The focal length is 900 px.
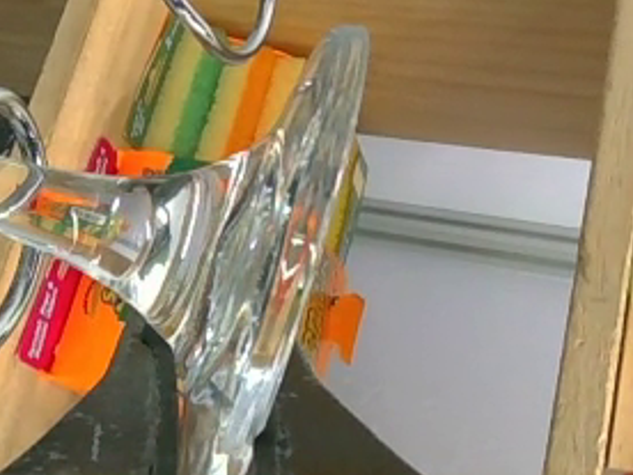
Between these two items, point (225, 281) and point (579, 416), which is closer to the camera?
point (225, 281)

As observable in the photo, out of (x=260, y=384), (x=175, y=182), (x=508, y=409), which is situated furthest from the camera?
(x=508, y=409)

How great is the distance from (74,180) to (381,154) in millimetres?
664

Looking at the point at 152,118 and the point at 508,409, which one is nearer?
the point at 152,118

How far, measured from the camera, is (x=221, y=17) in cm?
42.6

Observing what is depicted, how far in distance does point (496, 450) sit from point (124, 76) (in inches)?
17.49

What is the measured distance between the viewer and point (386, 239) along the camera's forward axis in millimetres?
786

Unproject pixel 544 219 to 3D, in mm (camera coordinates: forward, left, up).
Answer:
(754, -183, 16)

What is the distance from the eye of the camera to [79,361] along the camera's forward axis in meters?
0.366

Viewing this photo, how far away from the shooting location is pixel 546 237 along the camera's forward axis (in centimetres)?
74.9

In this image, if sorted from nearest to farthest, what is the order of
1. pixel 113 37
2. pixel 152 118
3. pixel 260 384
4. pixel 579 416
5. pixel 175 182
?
1. pixel 260 384
2. pixel 175 182
3. pixel 579 416
4. pixel 113 37
5. pixel 152 118

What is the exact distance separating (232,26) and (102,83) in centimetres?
8.4

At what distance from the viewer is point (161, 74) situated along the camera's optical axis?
41.6cm

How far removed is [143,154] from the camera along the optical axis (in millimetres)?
388

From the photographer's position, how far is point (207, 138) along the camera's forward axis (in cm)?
41.7

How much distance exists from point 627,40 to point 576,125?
158mm

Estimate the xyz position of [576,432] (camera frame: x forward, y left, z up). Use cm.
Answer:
(26.7, -7.3, -5.5)

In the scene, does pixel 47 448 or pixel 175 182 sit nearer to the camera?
pixel 47 448

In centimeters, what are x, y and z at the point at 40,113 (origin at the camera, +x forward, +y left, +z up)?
(35.1, 11.1, 5.0)

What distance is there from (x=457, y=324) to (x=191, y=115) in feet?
1.288

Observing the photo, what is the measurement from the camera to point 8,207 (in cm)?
11.3

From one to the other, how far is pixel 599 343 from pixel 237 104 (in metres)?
0.213

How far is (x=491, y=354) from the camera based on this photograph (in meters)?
0.730
